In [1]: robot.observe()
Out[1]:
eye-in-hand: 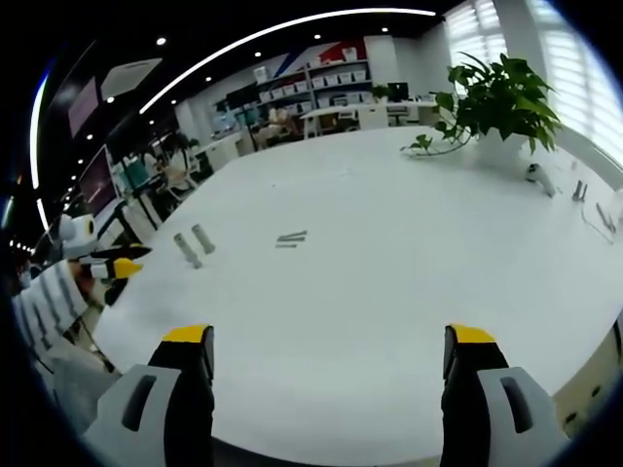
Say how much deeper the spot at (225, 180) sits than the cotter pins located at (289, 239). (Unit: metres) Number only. 0.43
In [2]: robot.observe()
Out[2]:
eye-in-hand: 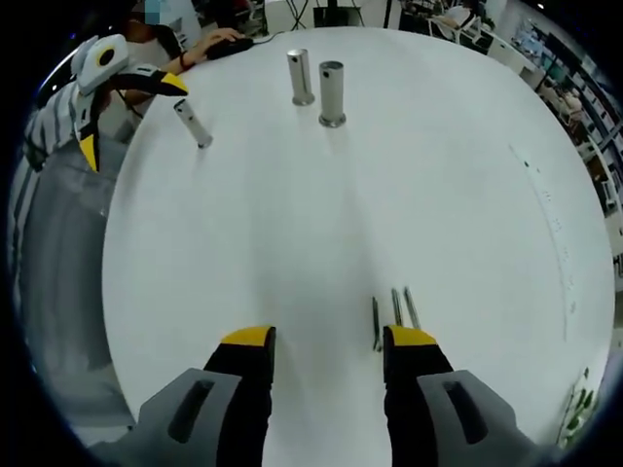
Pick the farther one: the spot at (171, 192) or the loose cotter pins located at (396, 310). spot at (171, 192)
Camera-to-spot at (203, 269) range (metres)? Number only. 0.14
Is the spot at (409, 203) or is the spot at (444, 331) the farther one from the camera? spot at (409, 203)
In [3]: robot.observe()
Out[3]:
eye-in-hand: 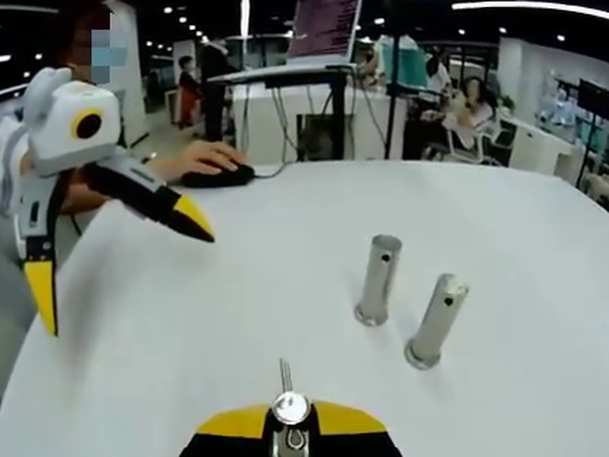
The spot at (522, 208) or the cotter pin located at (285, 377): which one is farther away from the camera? spot at (522, 208)
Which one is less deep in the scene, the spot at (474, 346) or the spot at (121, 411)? spot at (121, 411)
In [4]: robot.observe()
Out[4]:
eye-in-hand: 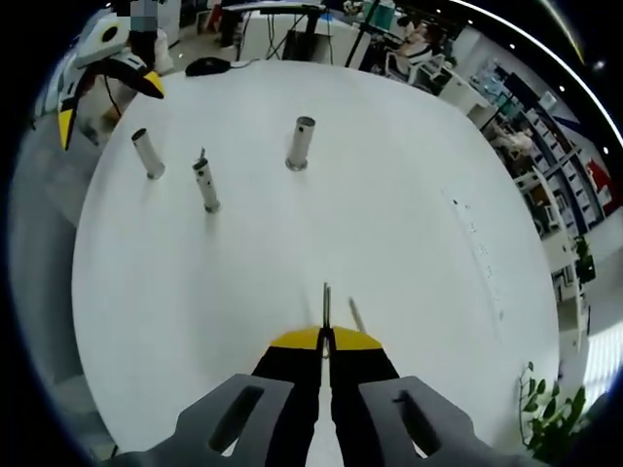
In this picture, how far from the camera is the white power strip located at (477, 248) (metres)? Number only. 0.28
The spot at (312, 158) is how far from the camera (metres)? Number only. 0.25
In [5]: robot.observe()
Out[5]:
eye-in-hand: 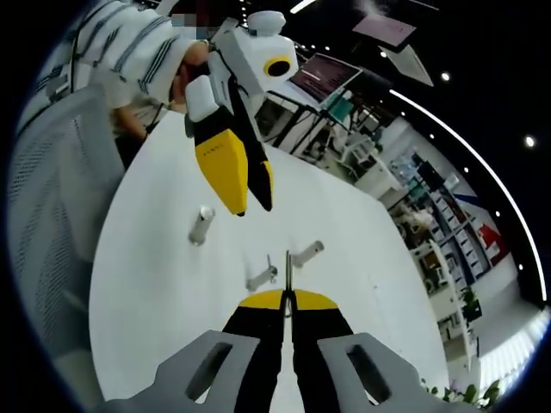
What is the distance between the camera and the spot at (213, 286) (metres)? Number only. 0.21
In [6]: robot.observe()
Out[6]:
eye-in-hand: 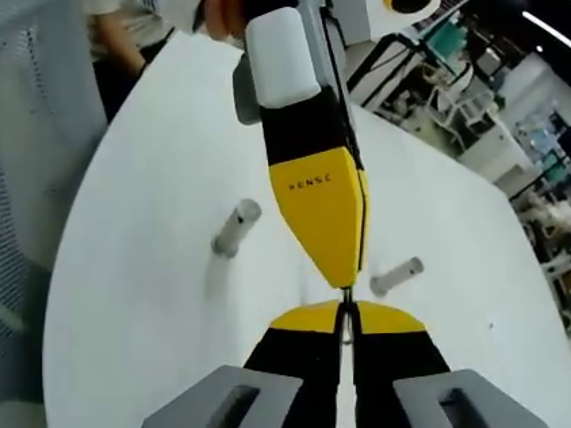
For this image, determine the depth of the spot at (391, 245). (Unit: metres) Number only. 0.37
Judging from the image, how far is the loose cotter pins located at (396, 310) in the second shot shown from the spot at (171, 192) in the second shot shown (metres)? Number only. 0.23
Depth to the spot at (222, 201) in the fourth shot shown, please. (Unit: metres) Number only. 0.19
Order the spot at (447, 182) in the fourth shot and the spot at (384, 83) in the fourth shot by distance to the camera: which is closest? spot at (447, 182) in the fourth shot
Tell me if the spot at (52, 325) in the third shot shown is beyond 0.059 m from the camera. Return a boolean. true
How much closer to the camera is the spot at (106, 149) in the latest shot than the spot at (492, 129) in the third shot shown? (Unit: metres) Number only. 2.69
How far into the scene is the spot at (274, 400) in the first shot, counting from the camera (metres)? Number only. 0.16
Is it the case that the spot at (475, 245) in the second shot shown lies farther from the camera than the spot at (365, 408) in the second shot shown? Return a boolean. true
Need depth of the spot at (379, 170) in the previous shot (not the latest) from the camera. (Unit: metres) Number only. 3.10
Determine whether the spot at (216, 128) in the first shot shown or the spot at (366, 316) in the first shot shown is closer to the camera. spot at (366, 316) in the first shot shown
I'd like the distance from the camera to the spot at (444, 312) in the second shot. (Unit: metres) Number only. 0.13
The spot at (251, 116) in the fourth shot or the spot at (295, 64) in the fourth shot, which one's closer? spot at (251, 116) in the fourth shot
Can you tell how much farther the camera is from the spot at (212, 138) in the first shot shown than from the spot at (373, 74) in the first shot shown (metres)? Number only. 0.82
